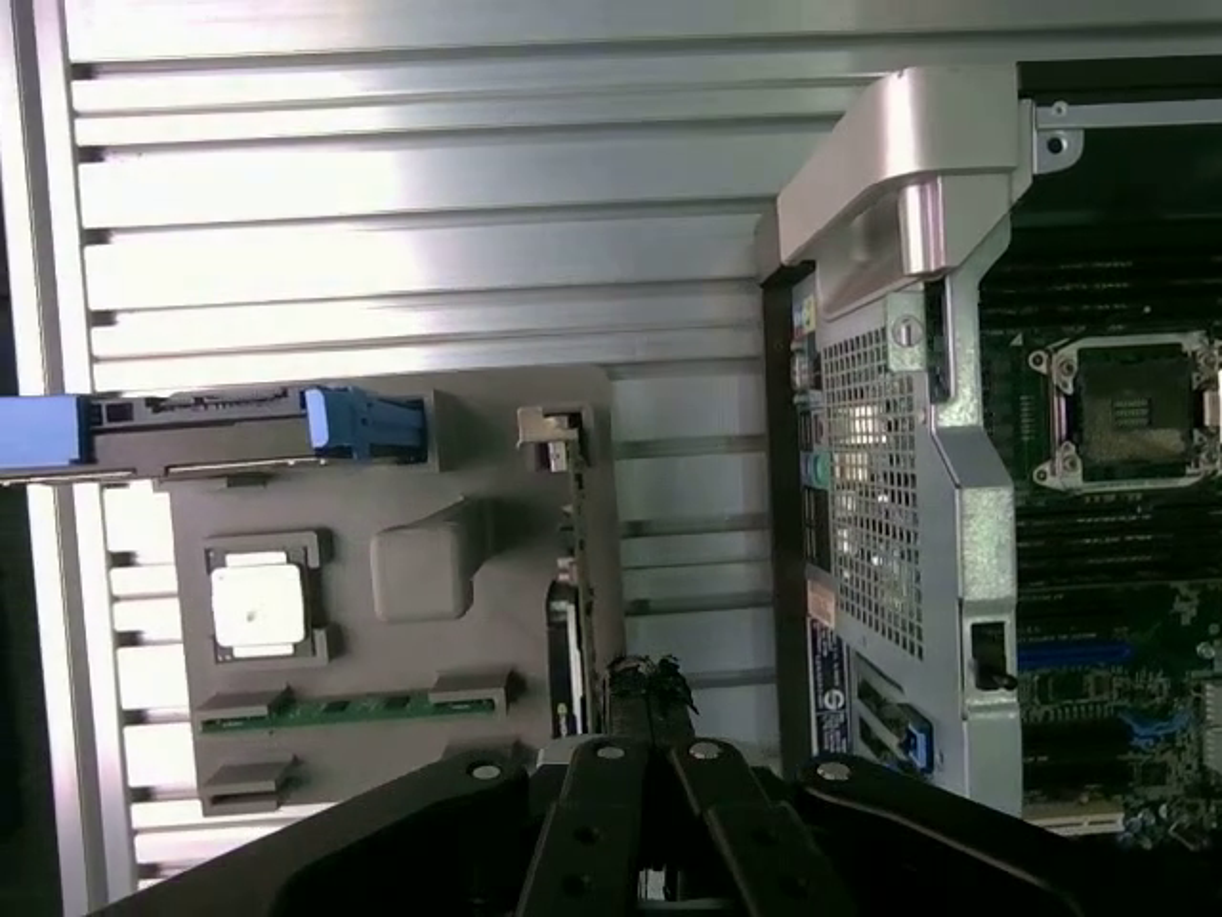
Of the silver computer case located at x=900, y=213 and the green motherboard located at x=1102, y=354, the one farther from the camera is the green motherboard.
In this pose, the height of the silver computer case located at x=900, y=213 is 17 centimetres.
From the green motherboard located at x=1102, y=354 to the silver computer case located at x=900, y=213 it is 21 centimetres.
